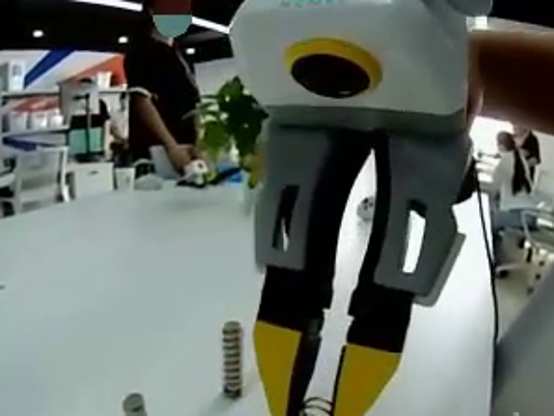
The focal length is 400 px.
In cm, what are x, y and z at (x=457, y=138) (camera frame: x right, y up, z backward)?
(6.7, 2.9, -13.8)

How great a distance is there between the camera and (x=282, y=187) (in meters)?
0.161

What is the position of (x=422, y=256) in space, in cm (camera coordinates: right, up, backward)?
(5.2, -1.6, -13.5)

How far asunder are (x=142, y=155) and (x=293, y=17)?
1.515m

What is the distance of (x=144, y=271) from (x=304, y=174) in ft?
1.383

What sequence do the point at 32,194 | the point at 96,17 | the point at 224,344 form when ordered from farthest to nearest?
the point at 96,17 → the point at 32,194 → the point at 224,344

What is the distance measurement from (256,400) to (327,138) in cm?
19.6

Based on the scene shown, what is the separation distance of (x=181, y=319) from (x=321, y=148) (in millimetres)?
287

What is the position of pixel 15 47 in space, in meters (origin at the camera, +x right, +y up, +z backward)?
(-2.977, 2.111, -3.663)

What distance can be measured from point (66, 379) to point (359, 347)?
0.842 ft

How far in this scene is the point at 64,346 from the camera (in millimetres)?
317

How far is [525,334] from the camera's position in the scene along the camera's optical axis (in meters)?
0.306

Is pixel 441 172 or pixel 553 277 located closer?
pixel 441 172

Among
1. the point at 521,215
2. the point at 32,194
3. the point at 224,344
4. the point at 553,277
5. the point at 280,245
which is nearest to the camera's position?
the point at 280,245

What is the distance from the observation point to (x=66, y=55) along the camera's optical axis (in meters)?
4.146

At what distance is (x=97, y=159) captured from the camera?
344.3 cm

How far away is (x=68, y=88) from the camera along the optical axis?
349.0 centimetres

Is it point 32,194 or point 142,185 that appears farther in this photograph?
point 32,194

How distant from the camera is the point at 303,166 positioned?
0.522 ft

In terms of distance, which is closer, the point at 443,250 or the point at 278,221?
the point at 443,250

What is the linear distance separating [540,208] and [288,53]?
13.353 ft

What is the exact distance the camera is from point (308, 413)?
0.144 meters

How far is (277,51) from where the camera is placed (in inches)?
4.51
